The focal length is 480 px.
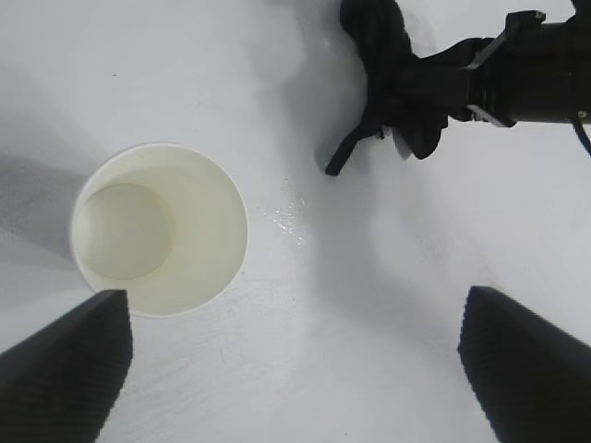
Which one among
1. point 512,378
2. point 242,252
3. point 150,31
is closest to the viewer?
point 512,378

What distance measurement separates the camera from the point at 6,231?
231 mm

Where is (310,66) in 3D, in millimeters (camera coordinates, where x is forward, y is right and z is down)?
(333, 7, -99)

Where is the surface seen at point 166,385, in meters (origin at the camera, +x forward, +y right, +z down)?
(0.268, -0.075, 0.099)

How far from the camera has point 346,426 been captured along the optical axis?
332mm

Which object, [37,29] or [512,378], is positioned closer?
[512,378]

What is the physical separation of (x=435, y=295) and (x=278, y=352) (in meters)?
0.15

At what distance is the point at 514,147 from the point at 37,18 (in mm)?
392

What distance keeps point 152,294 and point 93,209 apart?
6.5 centimetres

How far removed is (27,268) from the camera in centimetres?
23.4

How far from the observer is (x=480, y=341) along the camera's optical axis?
11.4cm

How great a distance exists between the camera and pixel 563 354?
8.7 cm

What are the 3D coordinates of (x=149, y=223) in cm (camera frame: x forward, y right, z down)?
(26.7, -8.5, 0.8)

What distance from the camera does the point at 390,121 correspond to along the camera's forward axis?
34.8 cm

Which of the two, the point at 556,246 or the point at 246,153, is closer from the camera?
the point at 246,153

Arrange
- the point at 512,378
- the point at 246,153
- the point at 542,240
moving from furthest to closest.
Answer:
the point at 542,240, the point at 246,153, the point at 512,378

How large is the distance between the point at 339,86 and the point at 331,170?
63 millimetres

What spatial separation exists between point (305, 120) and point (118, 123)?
12.3 cm

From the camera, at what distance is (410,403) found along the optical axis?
365 mm

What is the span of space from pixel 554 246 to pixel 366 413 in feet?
0.87

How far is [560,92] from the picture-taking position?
0.25 metres

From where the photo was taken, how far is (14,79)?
0.776ft

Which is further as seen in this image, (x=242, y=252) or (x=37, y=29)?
(x=37, y=29)
